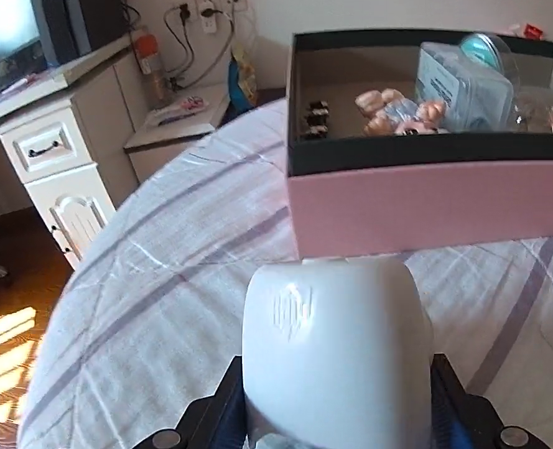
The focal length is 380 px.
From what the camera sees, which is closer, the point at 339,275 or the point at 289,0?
the point at 339,275

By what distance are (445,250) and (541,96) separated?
26.7 cm

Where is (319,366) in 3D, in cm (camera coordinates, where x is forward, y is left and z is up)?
(8.6, -1.0, -3.3)

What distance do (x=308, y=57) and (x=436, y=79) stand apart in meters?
0.147

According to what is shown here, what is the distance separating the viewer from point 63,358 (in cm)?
14.9

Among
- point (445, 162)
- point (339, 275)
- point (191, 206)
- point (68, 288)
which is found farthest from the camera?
point (191, 206)

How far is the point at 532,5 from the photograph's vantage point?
3.292 ft

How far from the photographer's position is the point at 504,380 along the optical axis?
4.29 inches

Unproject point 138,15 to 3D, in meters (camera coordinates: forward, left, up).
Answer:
(1.158, 0.512, 0.743)

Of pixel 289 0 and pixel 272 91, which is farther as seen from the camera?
pixel 272 91

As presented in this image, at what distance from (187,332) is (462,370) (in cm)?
10.7

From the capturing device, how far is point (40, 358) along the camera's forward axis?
15.3 centimetres

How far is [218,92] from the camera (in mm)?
1195

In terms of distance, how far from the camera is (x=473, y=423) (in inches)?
2.77

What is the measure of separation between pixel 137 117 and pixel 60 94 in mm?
343

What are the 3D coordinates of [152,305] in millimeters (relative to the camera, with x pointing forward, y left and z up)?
(164, 56, -35)

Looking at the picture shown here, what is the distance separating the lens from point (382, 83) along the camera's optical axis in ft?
1.097

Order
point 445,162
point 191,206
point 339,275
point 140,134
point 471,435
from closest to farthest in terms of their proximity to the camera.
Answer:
point 471,435
point 339,275
point 445,162
point 191,206
point 140,134

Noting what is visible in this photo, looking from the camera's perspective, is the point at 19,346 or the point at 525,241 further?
the point at 19,346

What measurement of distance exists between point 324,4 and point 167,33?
538 millimetres

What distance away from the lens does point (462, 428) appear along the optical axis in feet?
0.229

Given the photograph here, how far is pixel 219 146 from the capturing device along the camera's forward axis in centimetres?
27.9

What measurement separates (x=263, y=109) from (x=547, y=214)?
24.2 centimetres
